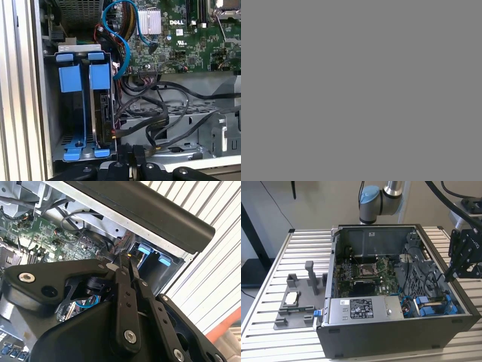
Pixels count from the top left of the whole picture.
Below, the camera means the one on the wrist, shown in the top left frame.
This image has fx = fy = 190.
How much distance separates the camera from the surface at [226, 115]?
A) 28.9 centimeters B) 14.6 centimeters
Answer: A)
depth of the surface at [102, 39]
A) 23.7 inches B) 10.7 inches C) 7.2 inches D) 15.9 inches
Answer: B)
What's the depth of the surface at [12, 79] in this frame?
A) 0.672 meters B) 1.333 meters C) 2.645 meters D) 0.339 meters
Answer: D)
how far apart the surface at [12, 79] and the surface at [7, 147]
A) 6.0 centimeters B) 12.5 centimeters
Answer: B)
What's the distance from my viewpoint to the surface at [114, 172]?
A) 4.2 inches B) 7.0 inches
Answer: A)
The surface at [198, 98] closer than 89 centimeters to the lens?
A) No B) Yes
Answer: B)
